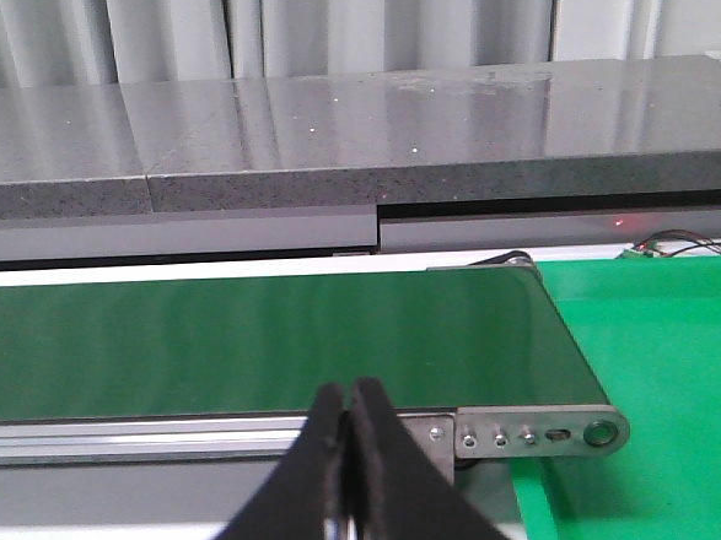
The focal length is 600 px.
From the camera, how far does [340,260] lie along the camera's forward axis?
622mm

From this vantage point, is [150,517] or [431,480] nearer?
[431,480]

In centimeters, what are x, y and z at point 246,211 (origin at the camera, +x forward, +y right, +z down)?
(60.9, -11.6, -5.9)

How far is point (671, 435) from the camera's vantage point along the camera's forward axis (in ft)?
1.21

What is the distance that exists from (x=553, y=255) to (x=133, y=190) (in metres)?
0.42

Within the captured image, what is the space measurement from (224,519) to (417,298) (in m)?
0.17

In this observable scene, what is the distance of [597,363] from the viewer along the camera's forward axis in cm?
43.6

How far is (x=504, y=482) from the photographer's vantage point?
347 mm

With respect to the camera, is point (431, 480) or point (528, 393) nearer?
point (431, 480)

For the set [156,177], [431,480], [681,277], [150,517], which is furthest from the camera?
[156,177]

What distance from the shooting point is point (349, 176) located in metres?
0.58

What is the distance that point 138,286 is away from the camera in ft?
1.41

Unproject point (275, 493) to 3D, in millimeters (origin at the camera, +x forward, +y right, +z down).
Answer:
(77, -11, 28)

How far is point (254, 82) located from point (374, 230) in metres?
0.56

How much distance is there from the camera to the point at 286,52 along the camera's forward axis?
3.707ft

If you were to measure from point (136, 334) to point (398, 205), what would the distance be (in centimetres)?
33.4

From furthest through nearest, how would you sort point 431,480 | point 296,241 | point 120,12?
point 120,12
point 296,241
point 431,480

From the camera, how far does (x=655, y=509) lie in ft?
1.06

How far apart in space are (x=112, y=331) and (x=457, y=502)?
344mm

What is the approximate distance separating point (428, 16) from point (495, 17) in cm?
12.6

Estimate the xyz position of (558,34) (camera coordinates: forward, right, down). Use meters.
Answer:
(1.126, 0.363, -0.432)

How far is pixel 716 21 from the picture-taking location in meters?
1.11

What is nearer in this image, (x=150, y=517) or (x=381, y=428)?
(x=381, y=428)
